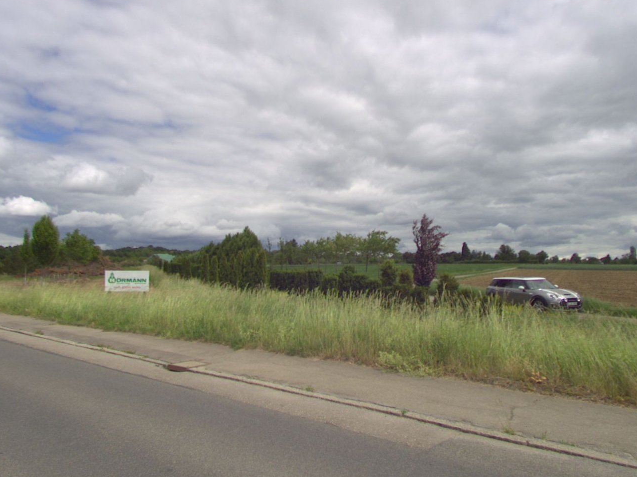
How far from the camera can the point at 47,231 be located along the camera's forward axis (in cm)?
3511

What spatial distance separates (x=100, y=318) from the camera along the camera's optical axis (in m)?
13.4

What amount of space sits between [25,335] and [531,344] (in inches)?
442

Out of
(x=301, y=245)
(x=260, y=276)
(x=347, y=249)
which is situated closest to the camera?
(x=260, y=276)

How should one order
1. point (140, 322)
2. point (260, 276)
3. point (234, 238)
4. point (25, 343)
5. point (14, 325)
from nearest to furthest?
point (25, 343) → point (140, 322) → point (14, 325) → point (260, 276) → point (234, 238)

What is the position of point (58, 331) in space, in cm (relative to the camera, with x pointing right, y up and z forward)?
(-651, -225, 1224)

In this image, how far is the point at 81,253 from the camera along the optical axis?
50.4 m

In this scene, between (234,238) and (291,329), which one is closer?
(291,329)

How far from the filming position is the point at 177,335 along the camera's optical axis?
1048 centimetres

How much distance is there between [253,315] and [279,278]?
21762mm

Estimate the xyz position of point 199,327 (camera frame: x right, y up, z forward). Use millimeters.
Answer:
(-2541, -1858, 10564)

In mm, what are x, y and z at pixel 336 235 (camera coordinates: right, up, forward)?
(1204, 230, 33107)

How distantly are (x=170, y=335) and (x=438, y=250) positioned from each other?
16.1 m

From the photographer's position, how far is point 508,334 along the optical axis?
7663mm

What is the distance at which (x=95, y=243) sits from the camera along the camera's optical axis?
217ft

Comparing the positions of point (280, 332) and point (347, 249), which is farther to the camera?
point (347, 249)

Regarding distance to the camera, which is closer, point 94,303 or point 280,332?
point 280,332

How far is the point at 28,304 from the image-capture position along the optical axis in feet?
56.8

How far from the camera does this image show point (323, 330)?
880cm

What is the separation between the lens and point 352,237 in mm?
30915

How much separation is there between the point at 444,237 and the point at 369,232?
650cm

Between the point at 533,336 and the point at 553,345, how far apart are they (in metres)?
0.85

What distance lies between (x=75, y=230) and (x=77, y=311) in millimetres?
42551
